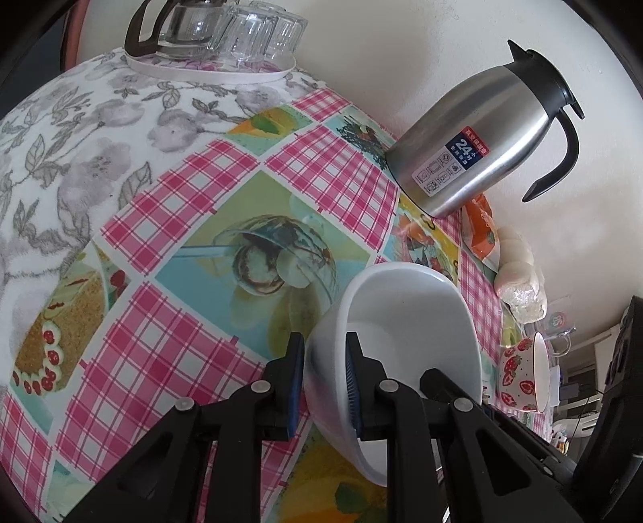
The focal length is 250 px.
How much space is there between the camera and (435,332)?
0.487 ft

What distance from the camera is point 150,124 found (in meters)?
0.145

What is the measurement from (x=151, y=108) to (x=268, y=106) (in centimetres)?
12.9

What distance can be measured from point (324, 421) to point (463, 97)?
0.313 meters

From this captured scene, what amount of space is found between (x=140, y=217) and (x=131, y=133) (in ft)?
0.305

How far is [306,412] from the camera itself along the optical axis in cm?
13.0

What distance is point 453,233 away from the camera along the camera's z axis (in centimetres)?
31.2

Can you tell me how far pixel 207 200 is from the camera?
0.489 feet

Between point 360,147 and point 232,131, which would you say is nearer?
point 232,131

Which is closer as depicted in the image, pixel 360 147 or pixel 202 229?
pixel 202 229

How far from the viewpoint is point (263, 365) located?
0.424ft

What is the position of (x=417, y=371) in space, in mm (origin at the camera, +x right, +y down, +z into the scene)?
(68, 67, 156)

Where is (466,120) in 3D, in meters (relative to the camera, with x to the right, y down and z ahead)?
(0.155, -0.165, 0.189)

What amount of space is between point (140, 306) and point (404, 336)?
0.166 meters

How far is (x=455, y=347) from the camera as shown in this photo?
138 millimetres

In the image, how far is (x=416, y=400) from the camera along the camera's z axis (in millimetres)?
69

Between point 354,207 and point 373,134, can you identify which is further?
point 373,134

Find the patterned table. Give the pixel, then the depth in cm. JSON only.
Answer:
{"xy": [193, 193], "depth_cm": 14.6}
